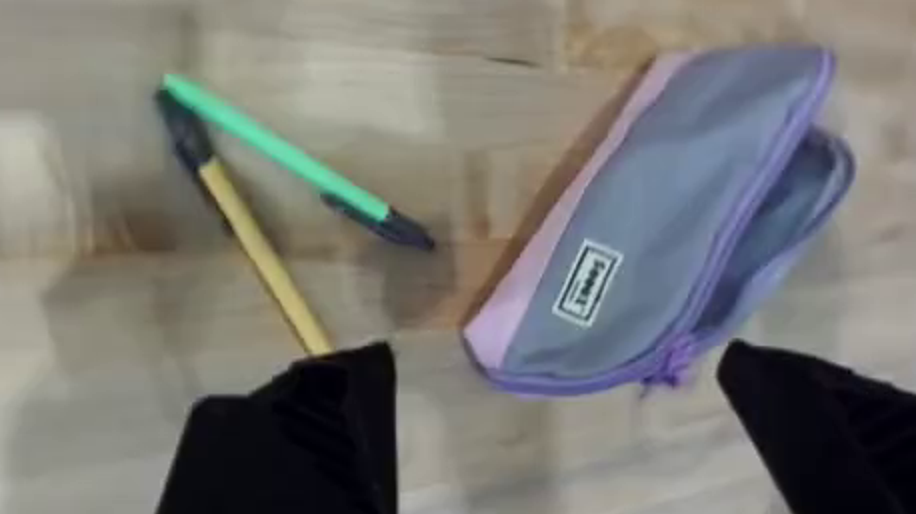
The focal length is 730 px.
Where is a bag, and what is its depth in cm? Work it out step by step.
Pixel: (659, 227)
Endpoints: (557, 395), (808, 46)
Size in the image = sqrt((808 - 557)^2 + (395 - 46)^2) = 430 px
Real size: about 21.5 cm
Distance = focal length * real size / size in the image = 730 * 21.5 / 430 = 36.5 cm
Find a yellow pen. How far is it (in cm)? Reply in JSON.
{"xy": [261, 257], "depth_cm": 32.3}
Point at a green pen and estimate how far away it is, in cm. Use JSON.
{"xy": [271, 147], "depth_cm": 31.2}
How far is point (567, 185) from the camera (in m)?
0.409
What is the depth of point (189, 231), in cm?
31.0
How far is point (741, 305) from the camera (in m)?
0.350
